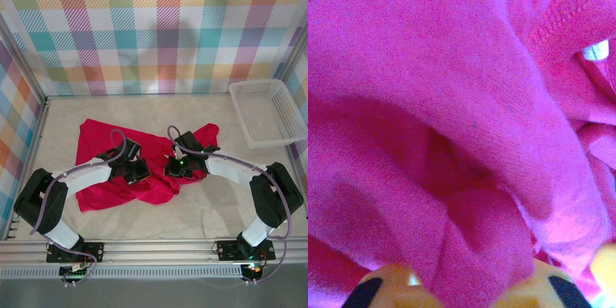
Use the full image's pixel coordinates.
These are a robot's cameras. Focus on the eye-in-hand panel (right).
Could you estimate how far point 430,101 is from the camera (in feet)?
0.26

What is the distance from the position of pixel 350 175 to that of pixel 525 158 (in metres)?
0.06

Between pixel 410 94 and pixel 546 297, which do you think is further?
pixel 410 94

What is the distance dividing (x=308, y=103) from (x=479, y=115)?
0.186 ft

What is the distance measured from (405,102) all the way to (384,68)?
0.040ft

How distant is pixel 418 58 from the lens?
0.261 ft

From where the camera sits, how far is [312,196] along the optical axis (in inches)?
3.26

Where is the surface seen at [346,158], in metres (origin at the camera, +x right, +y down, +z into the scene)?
(-0.037, 0.001, 0.080)

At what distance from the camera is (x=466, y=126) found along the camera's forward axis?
0.08 m

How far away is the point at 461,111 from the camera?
0.08 meters

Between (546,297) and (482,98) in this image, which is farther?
(482,98)

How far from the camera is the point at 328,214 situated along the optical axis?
0.283ft

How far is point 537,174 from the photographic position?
9.2cm

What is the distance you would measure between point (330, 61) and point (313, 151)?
29mm

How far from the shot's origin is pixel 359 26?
76 mm

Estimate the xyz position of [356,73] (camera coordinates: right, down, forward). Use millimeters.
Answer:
(-32, -25, 77)

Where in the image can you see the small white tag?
[595, 50]
